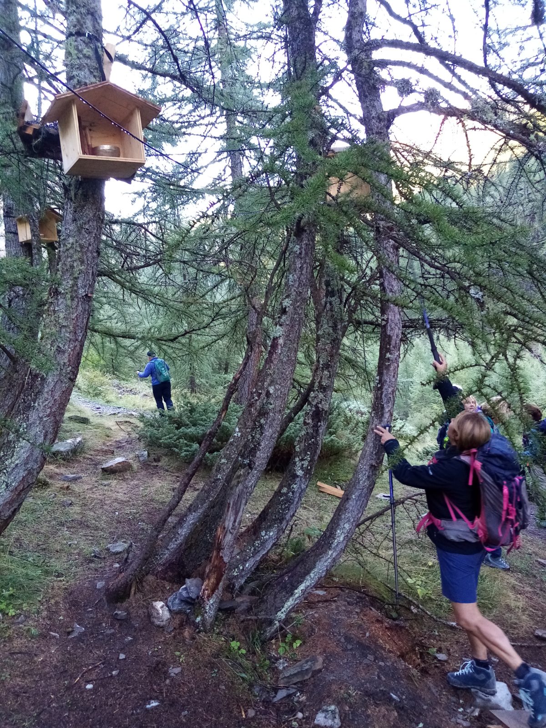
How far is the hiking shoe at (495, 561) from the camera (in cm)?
540.0
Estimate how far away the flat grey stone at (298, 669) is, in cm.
279.0
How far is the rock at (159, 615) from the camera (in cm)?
314.0
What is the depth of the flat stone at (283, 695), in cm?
264.0
